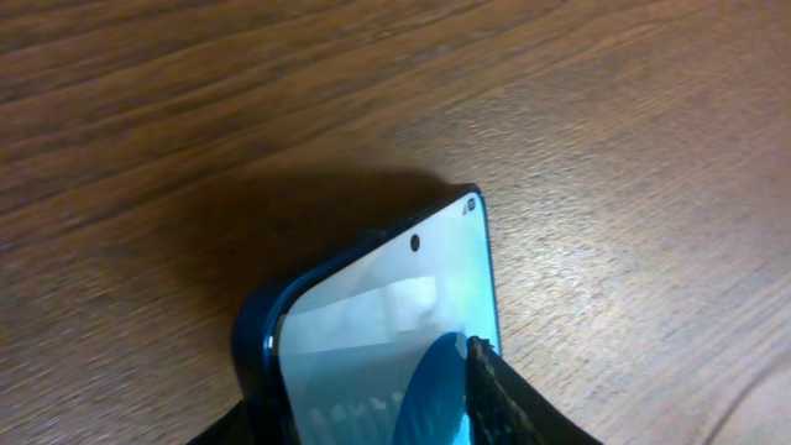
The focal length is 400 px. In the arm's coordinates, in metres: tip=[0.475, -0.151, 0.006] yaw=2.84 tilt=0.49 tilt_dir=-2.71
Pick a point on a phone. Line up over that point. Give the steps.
Phone: at (352, 329)
Spot straight below the gripper: (392, 365)
Gap right in the image ≈ -0.015 m
Gap up in the image ≈ 0.018 m
Image right, in the arm's axes = (cos(yaw), sin(yaw)) = (cos(2.84), sin(2.84)) = (-0.955, 0.297)
Image up, in the arm's axes = (-sin(yaw), cos(yaw)) = (-0.297, -0.955)
Move = gap right × image right + gap up × image up = -0.015 × (-0.955, 0.297) + 0.018 × (-0.297, -0.955) = (0.009, -0.022) m
Target = tip + move = (0.475, -0.151) + (0.009, -0.022) = (0.484, -0.173) m
Distance to move = √(0.009² + (-0.022)²) = 0.024 m
Lined up before the move (within 0.02 m)? 0.024 ≥ 0.02, so no
